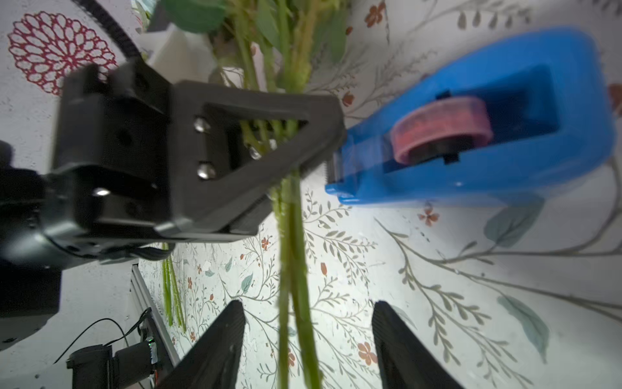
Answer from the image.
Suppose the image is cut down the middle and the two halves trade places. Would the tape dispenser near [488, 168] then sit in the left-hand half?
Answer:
yes
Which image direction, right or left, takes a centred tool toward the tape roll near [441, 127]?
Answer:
right
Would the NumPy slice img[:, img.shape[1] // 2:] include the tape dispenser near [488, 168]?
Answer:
yes
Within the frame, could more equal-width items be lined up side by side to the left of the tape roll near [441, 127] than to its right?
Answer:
yes
